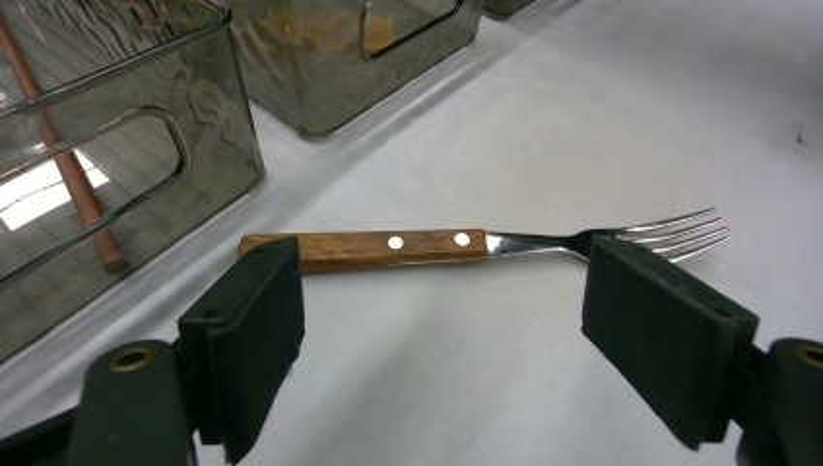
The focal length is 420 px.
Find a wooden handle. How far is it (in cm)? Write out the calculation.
Pixel: (346, 251)
Edges: (363, 231), (364, 268)
Span in pixels = sqrt((364 - 363)^2 + (268 - 231)^2) = 37 px
Actual span: about 1.5 cm
Depth = focal length * actual span / span in pixels = 420 * 1.5 / 37 = 17.0 cm
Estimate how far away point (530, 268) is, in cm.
18.0
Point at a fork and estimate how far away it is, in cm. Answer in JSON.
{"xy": [682, 237], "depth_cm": 19.2}
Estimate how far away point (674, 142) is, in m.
0.239
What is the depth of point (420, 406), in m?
0.143
